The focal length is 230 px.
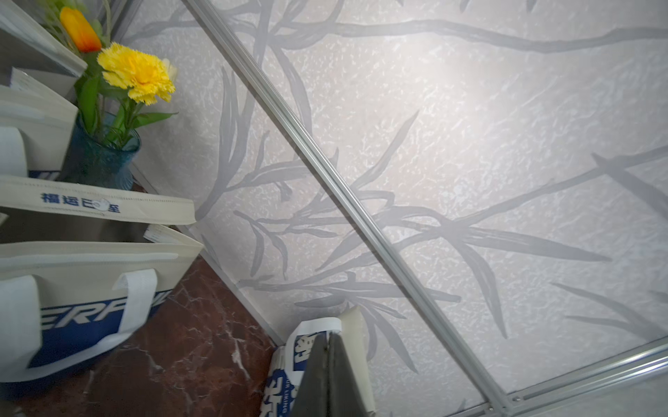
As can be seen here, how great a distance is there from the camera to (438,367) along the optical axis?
60.3 centimetres

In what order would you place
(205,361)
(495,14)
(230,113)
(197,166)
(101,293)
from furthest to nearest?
(197,166)
(230,113)
(205,361)
(495,14)
(101,293)

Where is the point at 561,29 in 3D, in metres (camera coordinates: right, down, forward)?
(0.389, -0.279, 0.388)

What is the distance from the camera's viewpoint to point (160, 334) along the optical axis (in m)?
0.44

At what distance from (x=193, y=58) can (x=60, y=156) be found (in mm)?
356

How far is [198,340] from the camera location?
1.580ft

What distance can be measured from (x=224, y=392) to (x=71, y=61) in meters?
0.54

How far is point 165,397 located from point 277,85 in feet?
1.89

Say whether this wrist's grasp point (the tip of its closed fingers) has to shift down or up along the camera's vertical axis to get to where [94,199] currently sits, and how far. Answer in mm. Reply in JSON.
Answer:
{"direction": "up", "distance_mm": 60}

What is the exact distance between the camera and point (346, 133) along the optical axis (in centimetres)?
50.1

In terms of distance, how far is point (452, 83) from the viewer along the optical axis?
0.44 metres

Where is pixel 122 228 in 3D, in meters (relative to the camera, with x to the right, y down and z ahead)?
(-0.204, 0.017, 0.235)

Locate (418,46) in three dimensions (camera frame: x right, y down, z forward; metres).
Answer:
(0.172, -0.283, 0.435)

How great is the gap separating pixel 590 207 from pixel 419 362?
0.49 m

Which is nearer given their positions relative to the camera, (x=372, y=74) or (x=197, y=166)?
(x=372, y=74)

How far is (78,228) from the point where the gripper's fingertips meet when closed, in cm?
24.8

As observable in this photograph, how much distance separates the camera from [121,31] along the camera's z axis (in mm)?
527

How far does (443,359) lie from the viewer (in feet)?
1.95

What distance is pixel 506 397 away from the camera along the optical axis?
1.800 ft

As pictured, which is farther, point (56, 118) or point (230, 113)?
point (230, 113)

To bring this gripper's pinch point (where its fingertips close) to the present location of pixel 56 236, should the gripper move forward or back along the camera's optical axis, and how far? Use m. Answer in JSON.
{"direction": "forward", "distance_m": 0.102}

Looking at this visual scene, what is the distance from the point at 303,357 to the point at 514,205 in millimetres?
514

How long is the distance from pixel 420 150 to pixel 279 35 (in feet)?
1.18

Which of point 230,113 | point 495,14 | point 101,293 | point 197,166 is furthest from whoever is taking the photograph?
point 197,166

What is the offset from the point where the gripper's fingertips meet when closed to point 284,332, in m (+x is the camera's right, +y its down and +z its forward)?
(-0.117, 0.268, 0.561)

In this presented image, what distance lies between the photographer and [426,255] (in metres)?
0.53

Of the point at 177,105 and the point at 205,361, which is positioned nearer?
the point at 205,361
